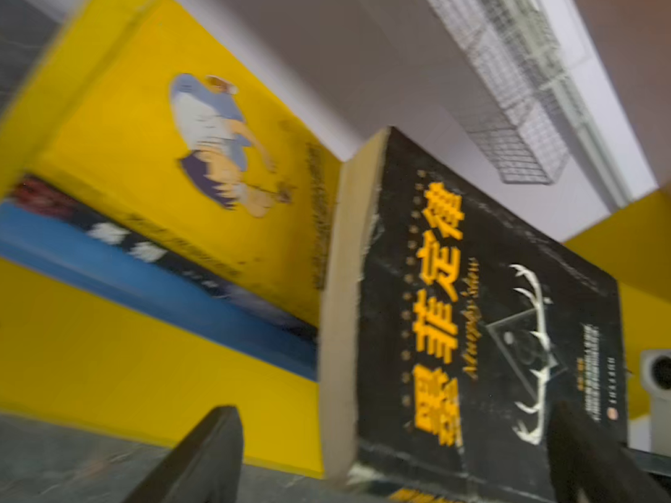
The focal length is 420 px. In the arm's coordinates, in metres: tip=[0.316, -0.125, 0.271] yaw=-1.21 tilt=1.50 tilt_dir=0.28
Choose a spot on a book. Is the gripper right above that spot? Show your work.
Book: pixel (472, 323)
Where the gripper would land: below the image
Error right in the image ~ 0.078 m
Error up in the image ~ 0.085 m
Image right, in the arm's axes = (cos(yaw), sin(yaw)) = (cos(-1.21), sin(-1.21)) = (0.353, -0.936)
Image up, in the arm's axes = (-sin(yaw), cos(yaw)) = (0.936, 0.353)
Move = error right * image right + error up * image up = 0.078 * (0.353, -0.936) + 0.085 * (0.936, 0.353) = (0.107, -0.043) m
New position = tip + move = (0.316, -0.125) + (0.107, -0.043) = (0.423, -0.168) m
Length of the move = sqrt(0.107**2 + (-0.043)**2) = 0.115 m
Lined up (within 0.02 m)? 0.115 >= 0.02, so no
